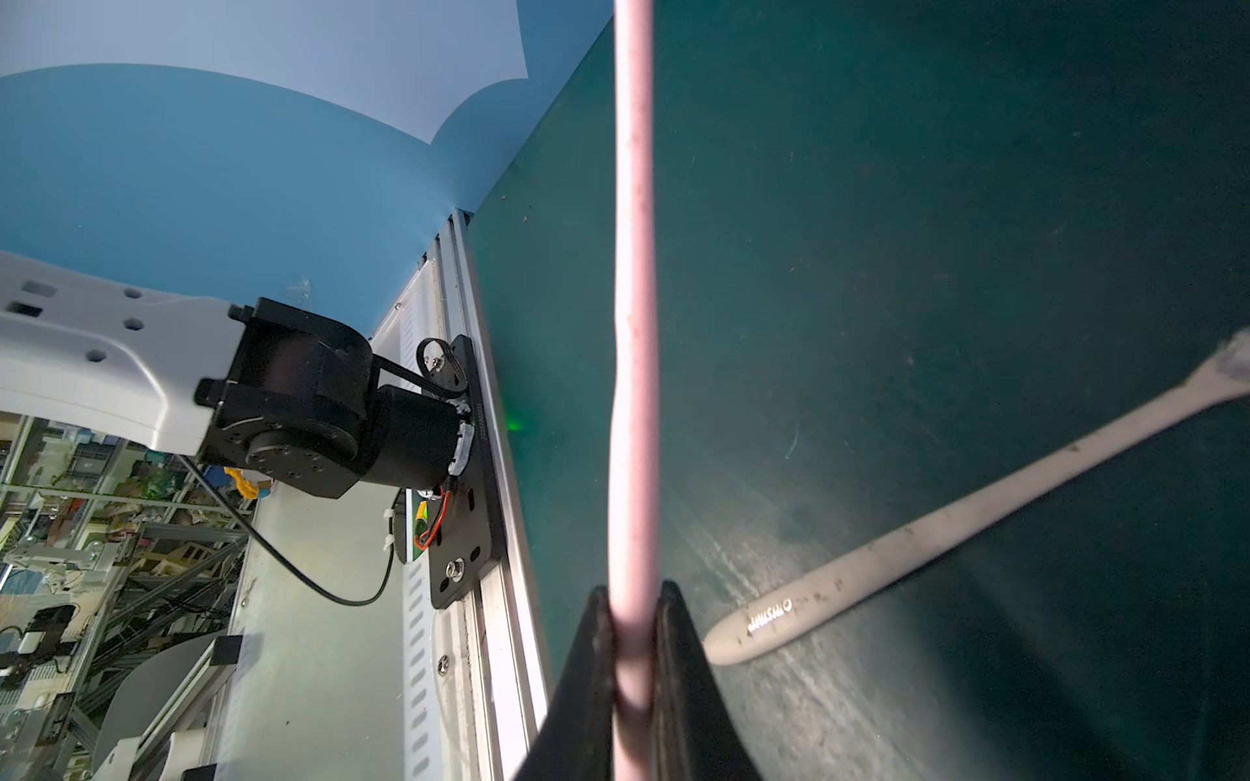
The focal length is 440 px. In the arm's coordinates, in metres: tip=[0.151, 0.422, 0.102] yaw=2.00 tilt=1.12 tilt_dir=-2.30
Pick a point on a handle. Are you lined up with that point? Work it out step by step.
Handle: pixel (633, 339)
Where the gripper would land, going straight down: (779, 619)
Error right in the picture ≈ 0.027 m (as if seen from straight overhead; perspective puts the point's pixel left of the landing spot)
Error up in the picture ≈ 0.040 m
Picture right, in the arm's axes = (cos(yaw), sin(yaw)) = (cos(2.00), sin(2.00)) = (-0.416, 0.909)
Picture up, in the arm's axes = (-sin(yaw), cos(yaw)) = (-0.909, -0.416)
Move = error right × picture right + error up × picture up = 0.027 × (-0.416, 0.909) + 0.040 × (-0.909, -0.416) = (-0.048, 0.008) m
Goal = tip + move = (0.151, 0.422) + (-0.048, 0.008) = (0.103, 0.430) m
Distance to move = √((-0.048)² + 0.008²) = 0.049 m
Lined up (within 0.02 m)? 0.049 ≥ 0.02, so no
